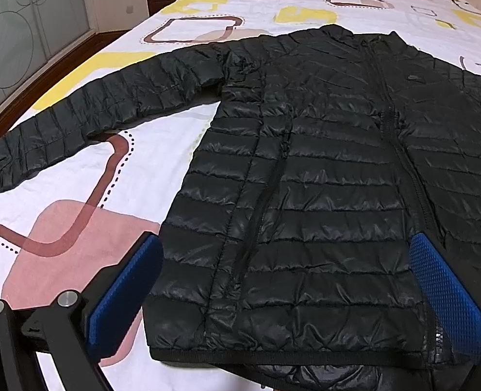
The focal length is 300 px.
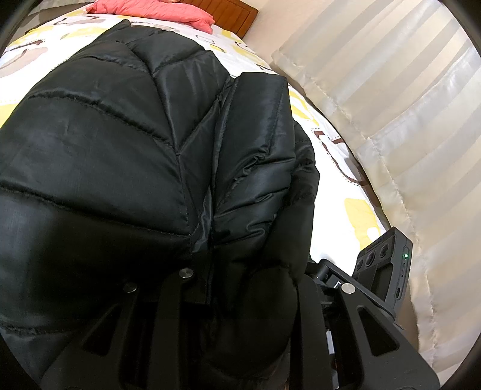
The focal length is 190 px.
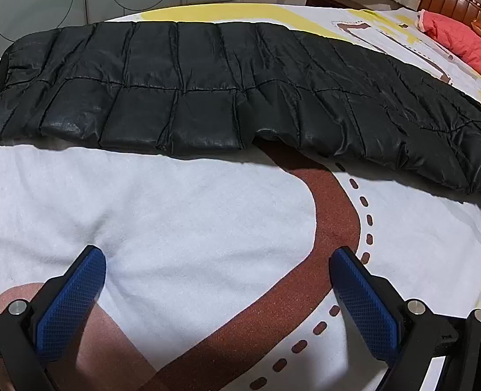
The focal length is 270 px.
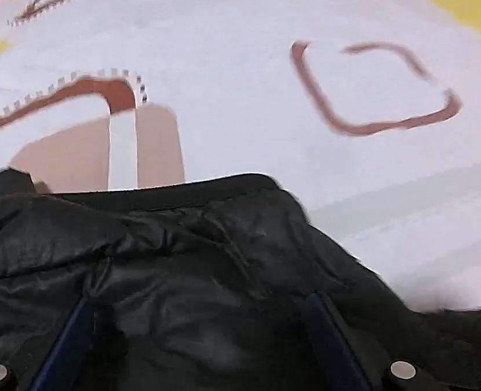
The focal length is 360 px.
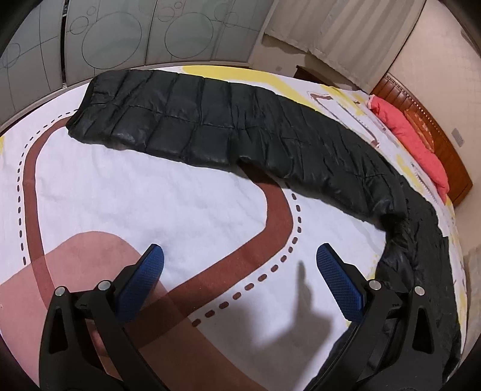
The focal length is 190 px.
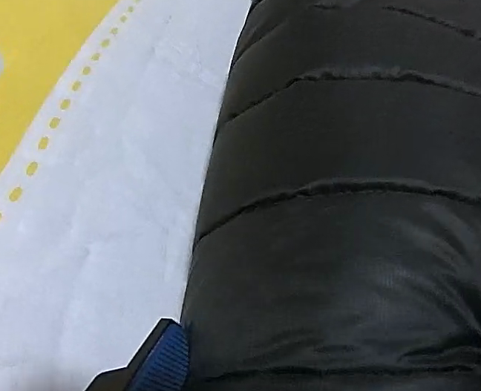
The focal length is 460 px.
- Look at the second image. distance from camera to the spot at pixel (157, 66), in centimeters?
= 12.6
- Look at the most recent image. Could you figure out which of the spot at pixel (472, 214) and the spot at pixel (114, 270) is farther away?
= spot at pixel (114, 270)
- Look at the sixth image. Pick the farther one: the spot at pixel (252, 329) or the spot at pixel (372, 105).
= spot at pixel (372, 105)
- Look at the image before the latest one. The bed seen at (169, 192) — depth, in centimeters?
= 12.8
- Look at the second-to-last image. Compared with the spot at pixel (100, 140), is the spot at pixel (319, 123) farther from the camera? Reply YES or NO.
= YES.
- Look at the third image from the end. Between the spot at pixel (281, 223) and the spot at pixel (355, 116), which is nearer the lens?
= spot at pixel (281, 223)
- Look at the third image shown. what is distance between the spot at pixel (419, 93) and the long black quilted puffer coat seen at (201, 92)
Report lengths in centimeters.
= 20.6
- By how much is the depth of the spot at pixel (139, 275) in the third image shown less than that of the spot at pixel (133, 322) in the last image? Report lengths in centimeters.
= 4.6
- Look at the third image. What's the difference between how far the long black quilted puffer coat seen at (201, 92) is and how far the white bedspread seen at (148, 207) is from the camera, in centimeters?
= 3.9
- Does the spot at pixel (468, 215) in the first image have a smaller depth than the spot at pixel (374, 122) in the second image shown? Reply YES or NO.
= YES.
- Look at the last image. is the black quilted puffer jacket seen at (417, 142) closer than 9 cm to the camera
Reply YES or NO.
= NO.
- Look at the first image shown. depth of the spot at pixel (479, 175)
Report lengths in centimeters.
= 29.8
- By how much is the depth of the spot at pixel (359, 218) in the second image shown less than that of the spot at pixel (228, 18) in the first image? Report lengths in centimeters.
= 36.8
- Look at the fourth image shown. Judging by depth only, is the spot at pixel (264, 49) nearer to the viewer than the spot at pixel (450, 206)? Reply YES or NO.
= NO.
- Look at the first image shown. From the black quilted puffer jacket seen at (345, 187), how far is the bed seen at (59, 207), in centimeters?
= 34.4
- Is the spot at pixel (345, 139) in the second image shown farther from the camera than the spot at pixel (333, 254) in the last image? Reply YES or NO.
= YES.
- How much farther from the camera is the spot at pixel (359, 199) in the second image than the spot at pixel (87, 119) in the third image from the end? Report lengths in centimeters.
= 18.7
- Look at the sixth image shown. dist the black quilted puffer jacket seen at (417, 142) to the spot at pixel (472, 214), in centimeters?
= 2.6
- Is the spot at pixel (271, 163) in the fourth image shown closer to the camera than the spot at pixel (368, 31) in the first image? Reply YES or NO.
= YES.
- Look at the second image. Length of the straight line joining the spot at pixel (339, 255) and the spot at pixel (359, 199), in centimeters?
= 26.0
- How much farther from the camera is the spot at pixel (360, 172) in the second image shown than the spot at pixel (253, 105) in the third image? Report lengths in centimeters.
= 41.4
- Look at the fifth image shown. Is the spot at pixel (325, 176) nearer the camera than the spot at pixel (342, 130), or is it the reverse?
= spot at pixel (325, 176)
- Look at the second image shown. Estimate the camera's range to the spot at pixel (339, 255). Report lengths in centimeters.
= 25.1
